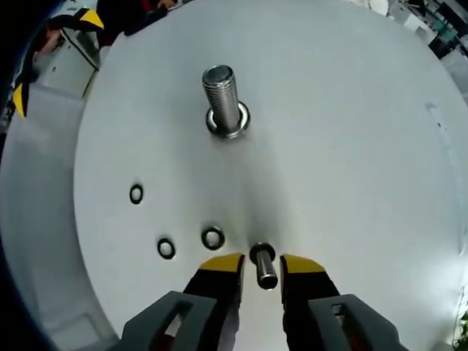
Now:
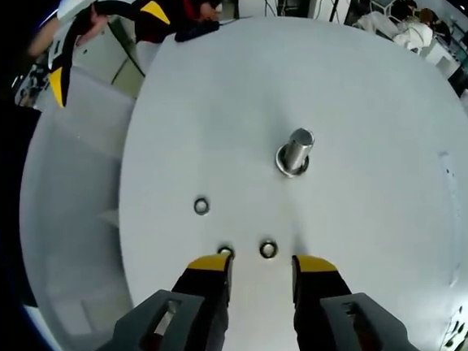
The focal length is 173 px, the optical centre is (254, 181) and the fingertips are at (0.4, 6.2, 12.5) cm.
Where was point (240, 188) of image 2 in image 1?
[174, 166]
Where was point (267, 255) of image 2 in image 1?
[210, 245]
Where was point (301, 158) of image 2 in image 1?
[229, 107]
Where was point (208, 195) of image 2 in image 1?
[142, 180]
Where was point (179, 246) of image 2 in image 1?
[123, 244]
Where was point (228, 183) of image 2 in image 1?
[162, 162]
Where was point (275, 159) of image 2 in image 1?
[208, 121]
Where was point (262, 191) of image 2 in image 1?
[199, 164]
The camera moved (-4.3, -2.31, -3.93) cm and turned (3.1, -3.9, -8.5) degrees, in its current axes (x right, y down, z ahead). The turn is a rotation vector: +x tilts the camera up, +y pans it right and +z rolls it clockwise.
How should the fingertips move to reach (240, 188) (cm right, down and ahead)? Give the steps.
Match in image 1: (174, 166)
Lens distortion: too large to triangulate
Depth ≈ 18.4 cm
Right of the camera = (x - centre x) · depth / focal length = (240 - 254) · 18.4 / 173 = -1.5 cm
Down from the camera = (y - centre y) · depth / focal length = (188 - 181) · 18.4 / 173 = 0.7 cm
From the fingertips = (right, down, depth) - fingertips = (-1.5, 0.7, 18.4) - (0.4, 6.2, 12.5) = (-1.9, -5.5, 5.9) cm
If I closed now, would that point be between the fingertips? no
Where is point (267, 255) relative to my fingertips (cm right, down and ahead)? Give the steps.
Match in image 1: (210, 245)
Lens distortion: small
Corrected for the turn = (210, 245) rotated by (-3.1, 3.9, 8.5) degrees = (212, 248)
Parallax in x = 212 - 267 = -55 px
Pixels from centre = 212 - 254 = -42 px
Depth = (focal length · move right - pixels from centre · move ahead) / parallax = (173 · (-4.3) - (-42) · (-3.93)) / (-55) = (-743.9 - 165.06) / (-55) = -908.96 / (-55) = 16.5 cm
Right of the camera ≈ 1.3 cm
Down from the camera ≈ 7.6 cm
From the fingertips = (right, down, depth) - fingertips = (1.3, 7.6, 16.5) - (0.4, 6.2, 12.5) = (0.9, 1.4, 4.0) cm
If I closed now, would that point be between the fingertips? no
